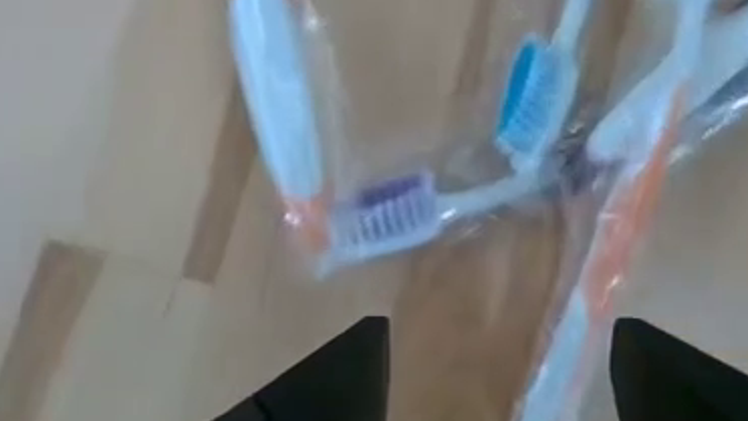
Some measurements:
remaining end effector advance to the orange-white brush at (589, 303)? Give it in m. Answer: Around 0.038 m to go.
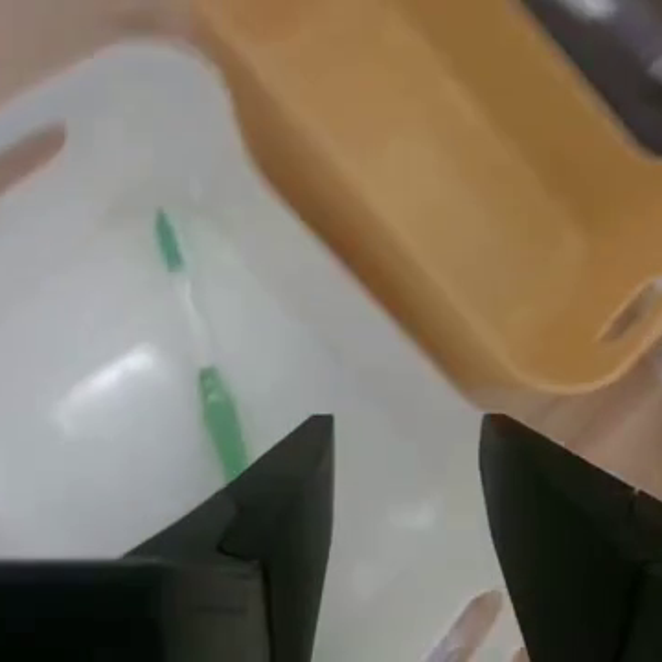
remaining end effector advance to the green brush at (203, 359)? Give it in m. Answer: Around 0.111 m to go.
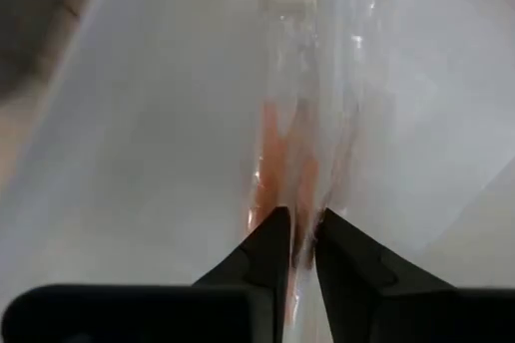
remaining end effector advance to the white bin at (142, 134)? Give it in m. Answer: Around 0.013 m to go.
